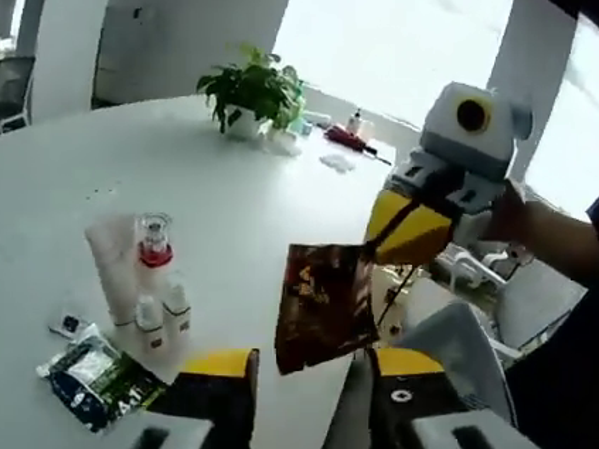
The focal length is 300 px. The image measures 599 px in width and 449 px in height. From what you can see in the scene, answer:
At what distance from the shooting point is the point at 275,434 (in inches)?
11.40

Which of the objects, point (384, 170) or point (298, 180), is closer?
point (298, 180)

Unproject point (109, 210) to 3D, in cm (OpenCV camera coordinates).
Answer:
(-38.5, -2.5, 51.9)

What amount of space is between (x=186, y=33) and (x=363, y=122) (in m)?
2.108

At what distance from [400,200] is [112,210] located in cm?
56.0

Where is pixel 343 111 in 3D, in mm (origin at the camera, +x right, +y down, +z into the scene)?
(355, -917, 2287)

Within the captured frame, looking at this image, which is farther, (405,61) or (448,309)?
(405,61)

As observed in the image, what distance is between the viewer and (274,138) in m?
1.103

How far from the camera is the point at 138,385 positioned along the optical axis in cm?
27.6

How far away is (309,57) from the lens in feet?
7.364

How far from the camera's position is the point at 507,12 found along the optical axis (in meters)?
1.497

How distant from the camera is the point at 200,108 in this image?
1.314m

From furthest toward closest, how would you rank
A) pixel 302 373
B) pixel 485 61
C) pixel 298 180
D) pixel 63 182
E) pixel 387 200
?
pixel 485 61
pixel 298 180
pixel 63 182
pixel 302 373
pixel 387 200

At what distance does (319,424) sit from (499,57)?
2.577m

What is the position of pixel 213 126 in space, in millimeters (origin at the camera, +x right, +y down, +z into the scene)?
(-348, -389, 1121)

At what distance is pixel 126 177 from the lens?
0.632 meters

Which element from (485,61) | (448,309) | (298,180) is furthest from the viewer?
(485,61)

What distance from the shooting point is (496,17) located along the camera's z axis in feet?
5.128

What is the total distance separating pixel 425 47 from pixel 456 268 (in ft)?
5.713

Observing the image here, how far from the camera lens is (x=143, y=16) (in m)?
2.341

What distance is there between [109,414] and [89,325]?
0.132 meters

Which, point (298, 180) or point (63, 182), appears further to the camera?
point (298, 180)

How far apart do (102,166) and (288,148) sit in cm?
67.6
